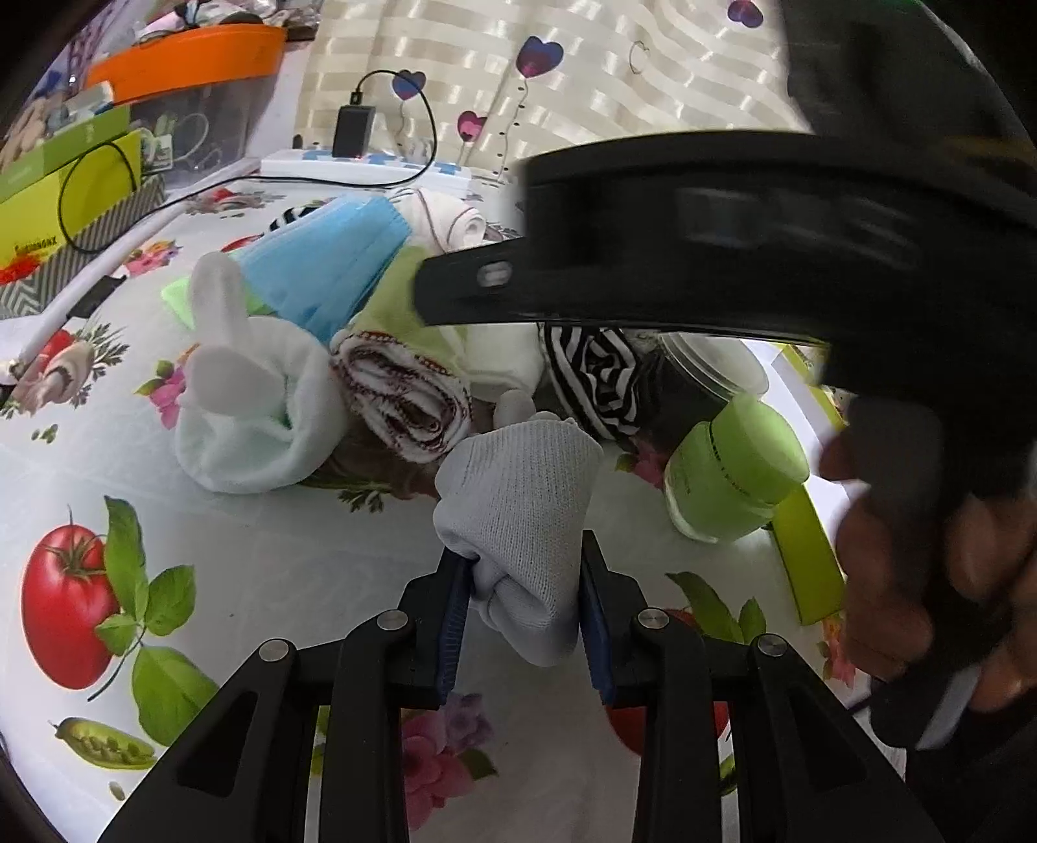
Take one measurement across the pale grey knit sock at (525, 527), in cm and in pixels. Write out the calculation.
True size ≈ 3.9 cm
Endpoints: (433, 514), (582, 535)
Size in the image = √((582 - 433)² + (535 - 514)²) = 150 px
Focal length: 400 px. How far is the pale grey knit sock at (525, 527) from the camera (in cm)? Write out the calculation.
Distance from the camera = focal length · true size / size in the image = 400 · 3.9 / 150 = 10.4 cm
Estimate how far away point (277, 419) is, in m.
0.109
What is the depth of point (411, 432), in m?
0.122
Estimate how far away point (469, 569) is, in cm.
10.1
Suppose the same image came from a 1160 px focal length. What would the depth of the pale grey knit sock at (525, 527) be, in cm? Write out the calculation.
Distance from the camera = focal length · true size / size in the image = 1160 · 3.9 / 150 = 30.2 cm
